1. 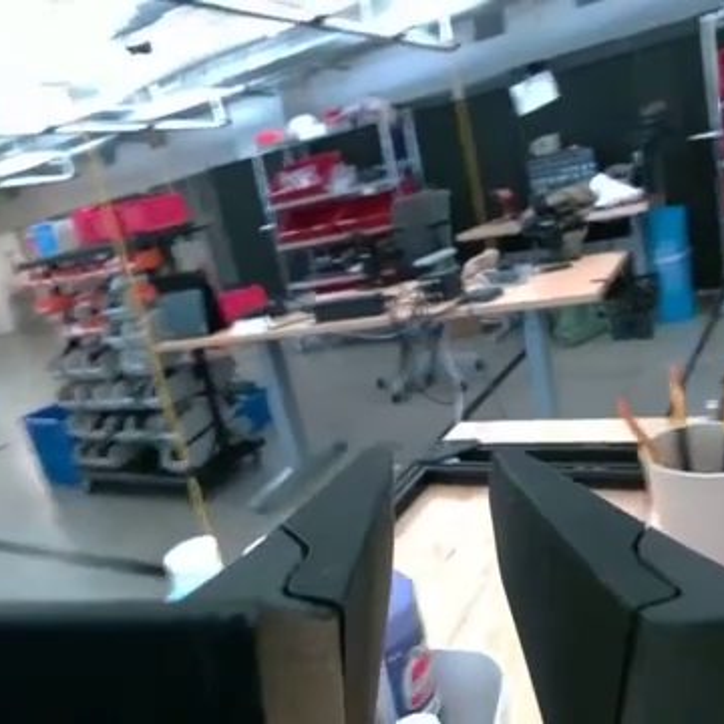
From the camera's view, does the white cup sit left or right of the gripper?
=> right
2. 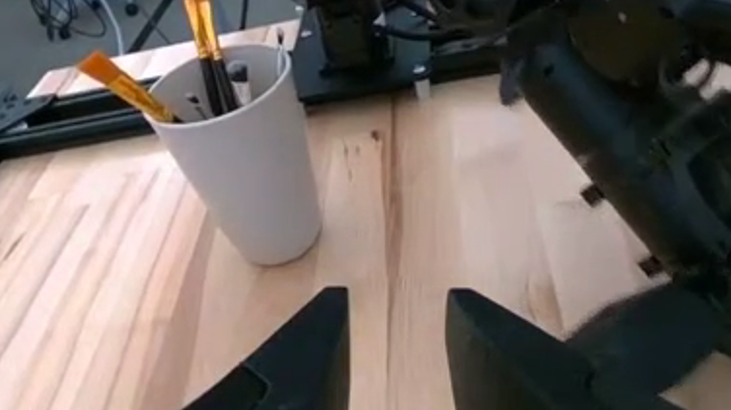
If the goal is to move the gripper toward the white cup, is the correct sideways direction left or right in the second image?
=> left
